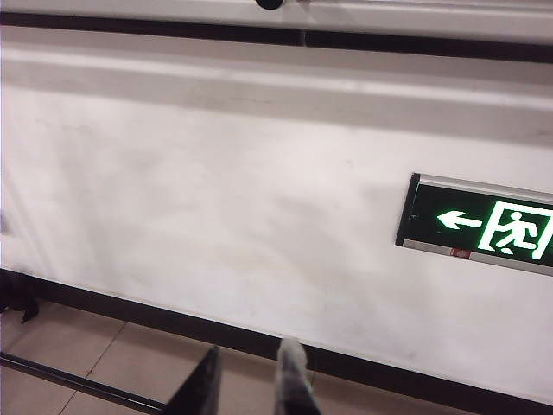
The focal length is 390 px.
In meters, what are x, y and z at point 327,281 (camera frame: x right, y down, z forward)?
(0.095, 0.156, 0.815)

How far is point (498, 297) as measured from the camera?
72.9 cm

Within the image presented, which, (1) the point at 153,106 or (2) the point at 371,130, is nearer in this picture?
(2) the point at 371,130

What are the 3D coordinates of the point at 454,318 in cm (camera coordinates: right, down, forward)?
(34.9, 22.6, 79.5)

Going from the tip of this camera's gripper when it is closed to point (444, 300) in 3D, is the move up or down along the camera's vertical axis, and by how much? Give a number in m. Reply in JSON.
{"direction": "down", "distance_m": 0.146}

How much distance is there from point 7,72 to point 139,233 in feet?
1.27

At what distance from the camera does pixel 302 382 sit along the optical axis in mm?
85

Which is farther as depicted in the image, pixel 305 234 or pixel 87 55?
pixel 305 234

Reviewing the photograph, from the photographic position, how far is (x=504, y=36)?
215 millimetres

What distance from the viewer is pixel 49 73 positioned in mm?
667

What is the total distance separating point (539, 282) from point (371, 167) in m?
0.36

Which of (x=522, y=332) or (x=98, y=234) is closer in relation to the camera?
(x=522, y=332)

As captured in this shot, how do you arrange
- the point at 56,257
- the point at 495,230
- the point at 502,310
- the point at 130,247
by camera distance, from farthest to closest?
the point at 56,257 > the point at 130,247 > the point at 502,310 > the point at 495,230

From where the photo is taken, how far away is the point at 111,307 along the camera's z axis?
1.18 m

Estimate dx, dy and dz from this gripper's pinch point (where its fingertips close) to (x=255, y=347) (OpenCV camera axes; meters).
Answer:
(-0.064, 0.357, 1.000)

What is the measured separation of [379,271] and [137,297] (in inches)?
26.11

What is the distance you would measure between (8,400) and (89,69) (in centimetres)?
90.1

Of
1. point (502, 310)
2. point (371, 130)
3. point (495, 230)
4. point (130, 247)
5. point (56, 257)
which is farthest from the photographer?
point (56, 257)

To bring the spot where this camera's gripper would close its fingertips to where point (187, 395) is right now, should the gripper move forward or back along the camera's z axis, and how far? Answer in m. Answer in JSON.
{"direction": "back", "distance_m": 0.018}

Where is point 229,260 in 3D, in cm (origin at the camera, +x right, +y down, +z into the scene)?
(-11.3, 11.8, 85.3)

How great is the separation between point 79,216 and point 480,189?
824mm

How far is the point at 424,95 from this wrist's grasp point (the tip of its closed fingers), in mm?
512

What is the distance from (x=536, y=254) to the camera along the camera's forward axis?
2.147 ft

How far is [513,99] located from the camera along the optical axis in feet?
1.65

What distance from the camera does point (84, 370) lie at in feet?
3.58

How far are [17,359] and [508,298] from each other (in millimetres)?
1232

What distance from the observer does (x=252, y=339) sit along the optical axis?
1.07 meters
